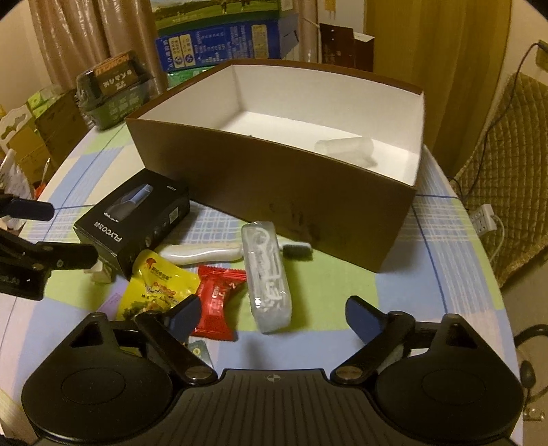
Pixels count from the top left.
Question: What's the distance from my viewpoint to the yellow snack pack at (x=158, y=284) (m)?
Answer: 0.241 meters.

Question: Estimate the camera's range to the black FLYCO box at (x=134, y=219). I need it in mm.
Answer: 239 millimeters.

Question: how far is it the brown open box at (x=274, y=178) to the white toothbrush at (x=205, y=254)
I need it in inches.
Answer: 4.2 inches.

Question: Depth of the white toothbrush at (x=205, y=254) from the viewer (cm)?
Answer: 26.0 centimeters.

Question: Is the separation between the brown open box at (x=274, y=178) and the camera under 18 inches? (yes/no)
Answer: Yes.

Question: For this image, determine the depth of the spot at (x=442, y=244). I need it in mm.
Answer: 255 millimeters.

